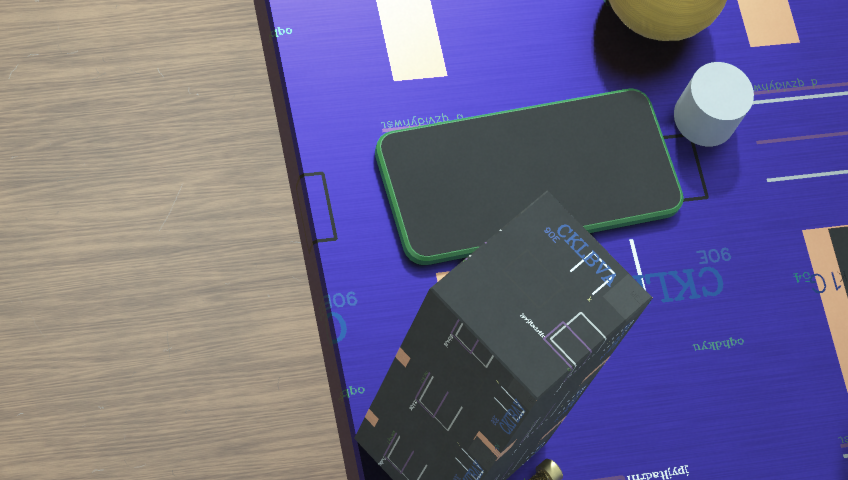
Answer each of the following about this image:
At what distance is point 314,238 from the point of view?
3.784 ft

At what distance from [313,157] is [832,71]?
285 millimetres

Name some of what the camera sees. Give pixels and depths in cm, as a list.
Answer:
- box (501,351): 94.2 cm

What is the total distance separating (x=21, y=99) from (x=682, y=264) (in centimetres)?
96.4

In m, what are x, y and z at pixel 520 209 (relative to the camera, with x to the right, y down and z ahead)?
(0.048, -0.015, 1.171)

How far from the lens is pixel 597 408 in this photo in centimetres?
114.5

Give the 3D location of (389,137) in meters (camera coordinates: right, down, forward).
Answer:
(-0.017, -0.051, 1.173)

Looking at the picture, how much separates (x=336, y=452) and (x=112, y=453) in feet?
0.598

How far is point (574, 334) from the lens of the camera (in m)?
0.951

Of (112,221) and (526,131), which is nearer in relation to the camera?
(526,131)

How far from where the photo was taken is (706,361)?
116.6 cm

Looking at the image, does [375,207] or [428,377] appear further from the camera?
[375,207]

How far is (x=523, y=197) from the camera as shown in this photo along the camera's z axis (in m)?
1.174

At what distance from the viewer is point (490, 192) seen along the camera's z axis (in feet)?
3.843

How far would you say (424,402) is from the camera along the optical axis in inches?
40.31

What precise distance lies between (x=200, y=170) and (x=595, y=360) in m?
1.069

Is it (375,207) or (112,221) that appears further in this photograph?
(112,221)

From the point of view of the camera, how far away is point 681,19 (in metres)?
1.194
